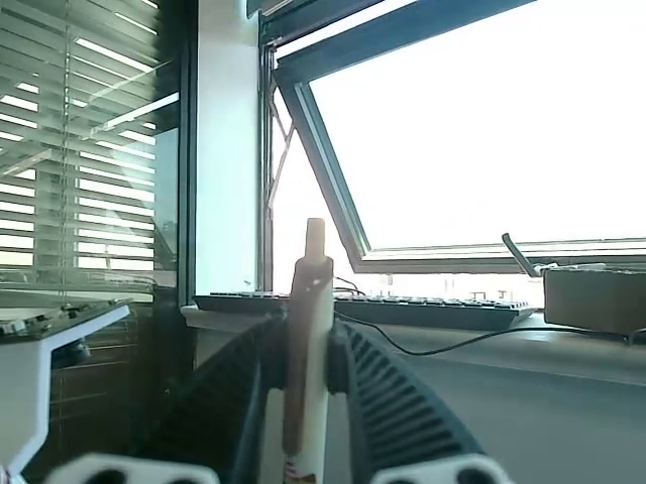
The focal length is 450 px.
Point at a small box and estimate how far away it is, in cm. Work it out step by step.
Location: (604, 299)
Opposite edges: (594, 329), (595, 270)
Span in the image = √((595 - 594)² + (329 - 270)²) = 59 px
True span ≈ 4.7 cm
Distance from the camera = focal length × true span / span in the image = 450 × 4.7 / 59 = 35.8 cm
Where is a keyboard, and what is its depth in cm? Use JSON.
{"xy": [476, 315], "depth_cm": 41.5}
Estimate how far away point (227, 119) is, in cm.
77.5
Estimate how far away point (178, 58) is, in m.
0.750
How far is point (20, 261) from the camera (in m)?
0.605
